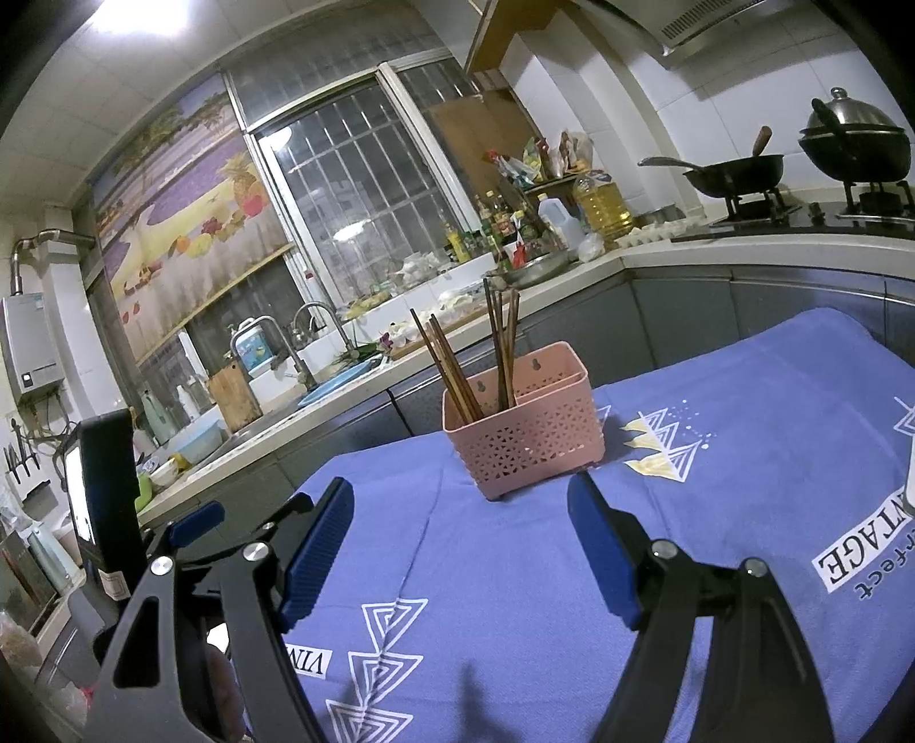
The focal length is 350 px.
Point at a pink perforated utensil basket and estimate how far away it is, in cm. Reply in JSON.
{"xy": [551, 434], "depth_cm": 36.7}
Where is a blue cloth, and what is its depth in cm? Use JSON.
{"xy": [465, 623], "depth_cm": 26.1}
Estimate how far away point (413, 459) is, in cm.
60.1
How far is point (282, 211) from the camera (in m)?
1.252
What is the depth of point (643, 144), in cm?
94.0
